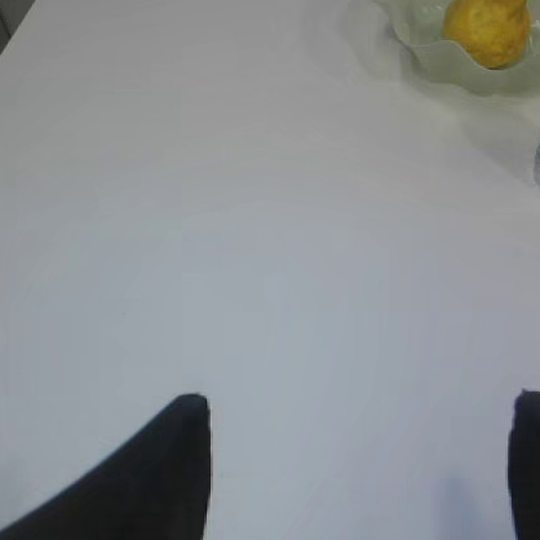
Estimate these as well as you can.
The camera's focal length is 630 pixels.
**In image terms, is the pear at [492, 21] left of the end effector? (Y/N)**
N.

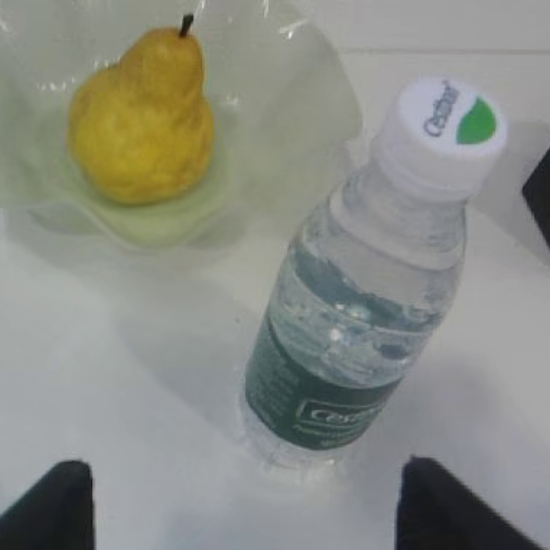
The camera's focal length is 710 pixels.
**In image terms, is the plate at [270, 87] left of the end effector? (Y/N)**
N.

